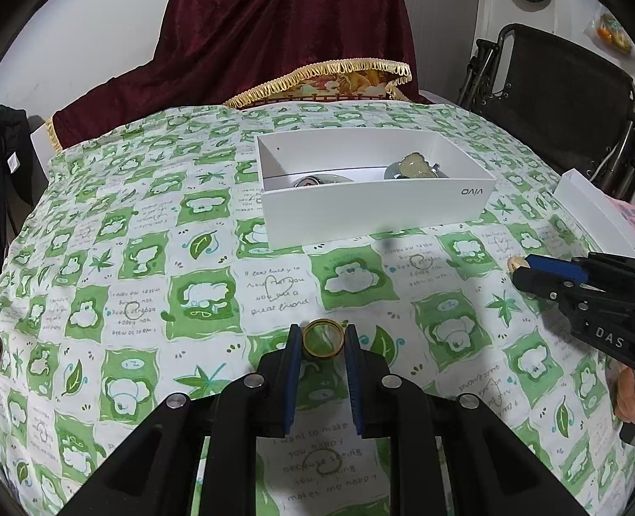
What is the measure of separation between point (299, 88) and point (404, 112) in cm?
19.9

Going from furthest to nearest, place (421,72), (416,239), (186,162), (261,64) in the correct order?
(421,72)
(261,64)
(186,162)
(416,239)

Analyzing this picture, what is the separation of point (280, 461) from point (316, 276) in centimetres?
10.4

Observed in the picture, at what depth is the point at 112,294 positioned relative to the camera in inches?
5.24

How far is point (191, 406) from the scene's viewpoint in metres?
0.060

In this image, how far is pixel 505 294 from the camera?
14.6cm

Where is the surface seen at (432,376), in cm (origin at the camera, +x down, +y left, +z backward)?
(6.1, -5.9, -11.2)

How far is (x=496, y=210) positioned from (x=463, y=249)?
0.091m

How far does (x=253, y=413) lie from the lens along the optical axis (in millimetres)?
62

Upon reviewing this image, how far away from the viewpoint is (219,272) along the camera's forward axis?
5.94 inches

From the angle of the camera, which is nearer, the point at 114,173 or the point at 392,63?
the point at 114,173

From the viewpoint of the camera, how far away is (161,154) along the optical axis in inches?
10.96

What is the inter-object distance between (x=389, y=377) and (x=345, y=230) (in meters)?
0.111

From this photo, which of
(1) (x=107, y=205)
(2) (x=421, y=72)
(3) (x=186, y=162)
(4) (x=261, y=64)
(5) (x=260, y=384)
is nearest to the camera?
(5) (x=260, y=384)

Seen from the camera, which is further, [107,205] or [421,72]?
[421,72]

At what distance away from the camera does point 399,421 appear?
59 millimetres

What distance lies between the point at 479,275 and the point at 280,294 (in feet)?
0.450

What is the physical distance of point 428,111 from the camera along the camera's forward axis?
1.369 ft

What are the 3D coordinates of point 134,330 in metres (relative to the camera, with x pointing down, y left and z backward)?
(0.042, 0.109, -0.119)

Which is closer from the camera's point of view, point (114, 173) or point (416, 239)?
point (416, 239)

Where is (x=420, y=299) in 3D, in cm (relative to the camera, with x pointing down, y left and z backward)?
(2.4, -6.2, -14.4)

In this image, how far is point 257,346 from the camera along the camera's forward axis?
0.122 m

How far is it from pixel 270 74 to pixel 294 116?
0.420 ft
